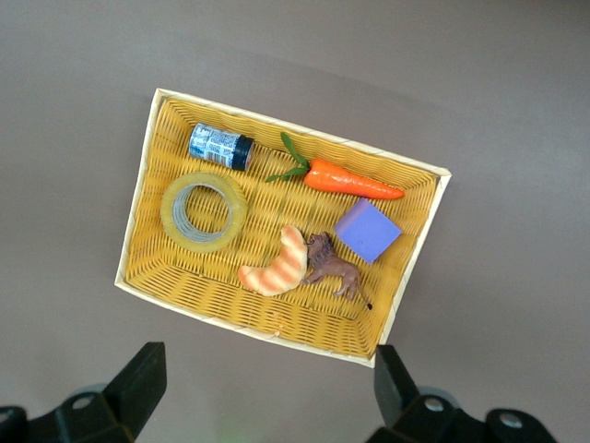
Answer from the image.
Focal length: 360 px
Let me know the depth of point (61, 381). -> Its depth is about 599 mm.
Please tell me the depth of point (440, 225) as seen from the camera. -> Looks like 533 mm.
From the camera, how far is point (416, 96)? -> Maybe 502 mm.
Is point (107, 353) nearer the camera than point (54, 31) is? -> no
